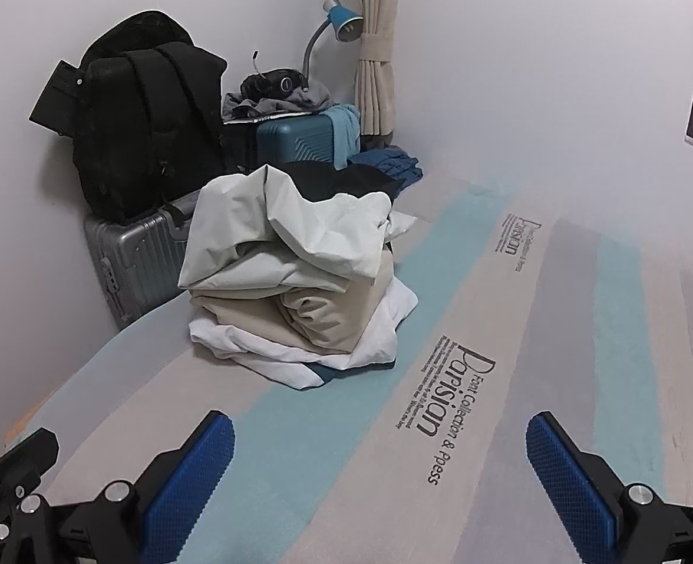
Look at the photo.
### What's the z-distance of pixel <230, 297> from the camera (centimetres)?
44.8 centimetres.

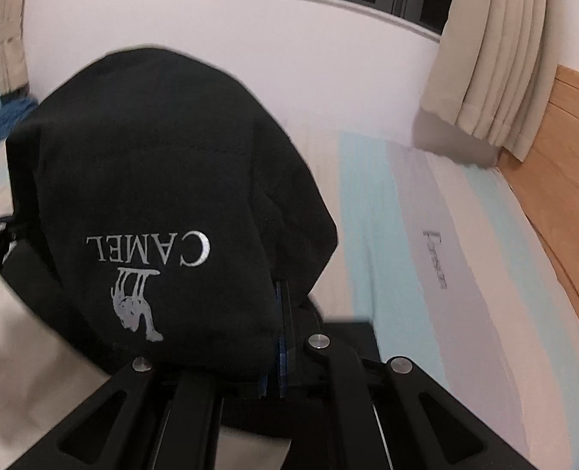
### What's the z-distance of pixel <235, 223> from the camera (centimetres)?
7.0 centimetres.

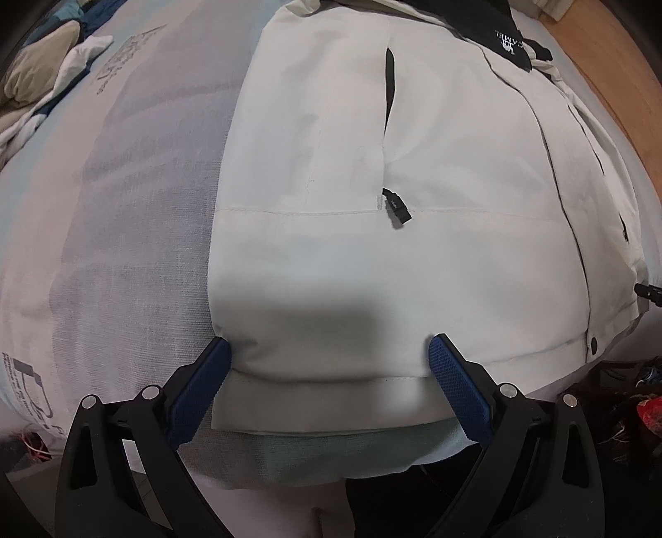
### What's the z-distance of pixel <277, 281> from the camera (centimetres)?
11.0 centimetres.

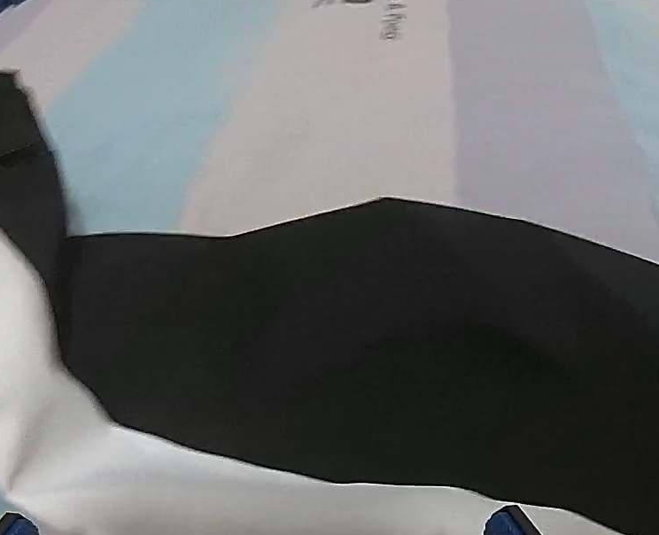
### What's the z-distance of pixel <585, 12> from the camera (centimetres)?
47.4 centimetres.

